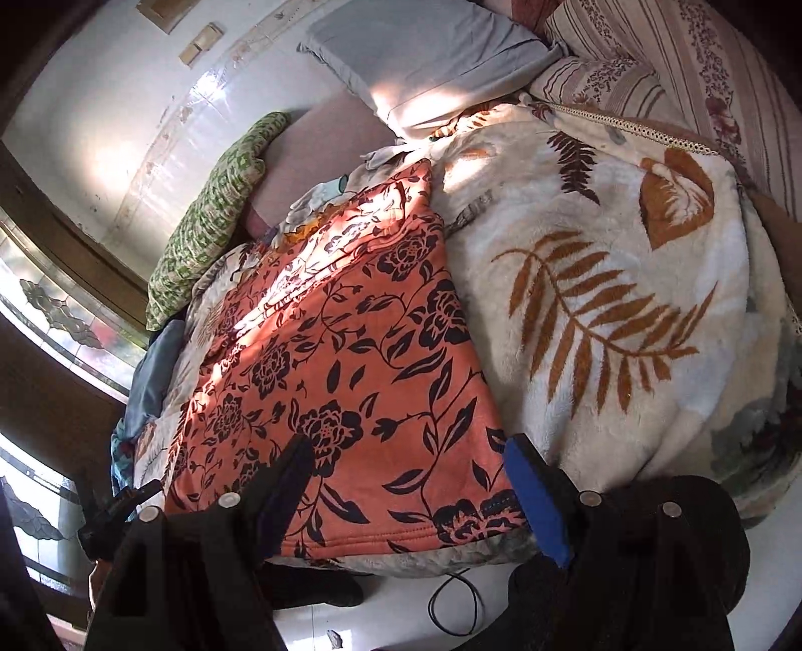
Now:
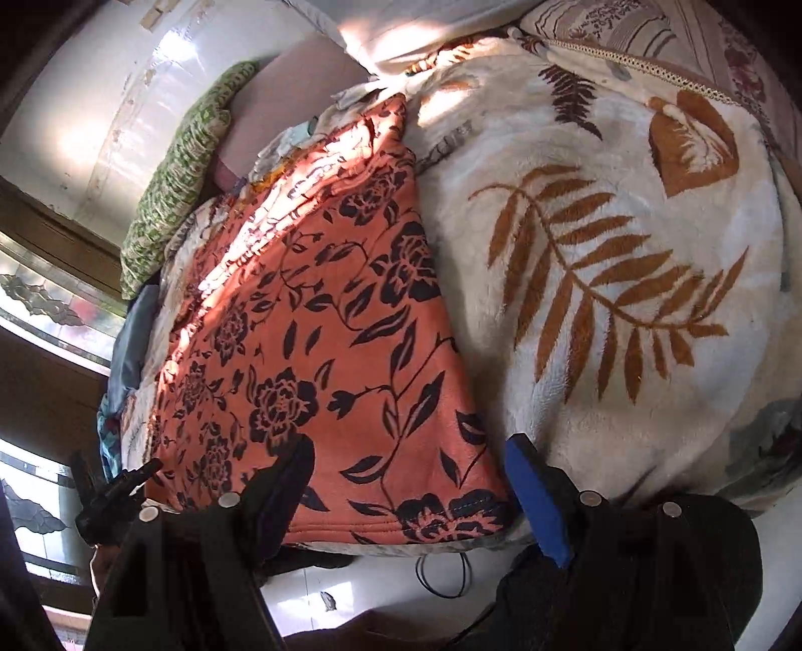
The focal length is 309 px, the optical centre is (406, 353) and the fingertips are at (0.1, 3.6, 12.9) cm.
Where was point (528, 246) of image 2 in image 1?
[540, 299]
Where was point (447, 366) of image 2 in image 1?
[478, 393]
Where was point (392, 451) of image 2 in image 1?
[431, 465]
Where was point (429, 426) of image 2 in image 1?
[463, 442]
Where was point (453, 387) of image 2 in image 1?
[484, 409]
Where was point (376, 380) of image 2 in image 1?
[417, 408]
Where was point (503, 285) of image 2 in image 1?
[521, 331]
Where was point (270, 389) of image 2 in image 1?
[314, 418]
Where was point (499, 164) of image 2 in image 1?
[517, 233]
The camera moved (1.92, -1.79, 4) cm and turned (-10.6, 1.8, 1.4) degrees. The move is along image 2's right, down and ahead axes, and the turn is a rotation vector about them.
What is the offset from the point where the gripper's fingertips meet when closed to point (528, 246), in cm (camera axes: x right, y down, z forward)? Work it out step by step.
Match in image 1: (540, 299)
Lens distortion: too large to triangulate
Estimated depth ≈ 15.2 cm
Right of the camera ≈ 6.6 cm
Down from the camera ≈ -5.8 cm
Offset = (right, down, depth) − fingertips = (6.6, -5.8, 15.2) − (0.1, 3.6, 12.9) = (6.5, -9.4, 2.3) cm
Is that point where the fingertips would close? no
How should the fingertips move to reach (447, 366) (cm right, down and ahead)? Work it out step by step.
Match in image 1: (478, 393)
Lens distortion: small
With the camera's turn undone = (478, 393) rotated by (10.6, -1.8, -1.4) degrees = (468, 334)
Shift in y = 334 − 366 = -32 px
Pixels from centre = 334 − 353 = -19 px
Depth = (focal length × move down − pixels from centre × move ahead) / shift = (309 × (-1.79) − (-19) × 4) / (-32) = (-553.11 − (-76)) / (-32) = -477.11 / (-32) = 14.9 cm
Right of the camera = (x − centre x) × depth / focal length = (447 − 406) × 14.9 / 309 = 2.0 cm
Down from the camera = (y − centre y) × depth / focal length = (366 − 353) × 14.9 / 309 = 0.6 cm
Offset = (right, down, depth) − fingertips = (2.0, 0.6, 14.9) − (0.1, 3.6, 12.9) = (1.9, -3.0, 2.0) cm
Is that point where the fingertips would close? no
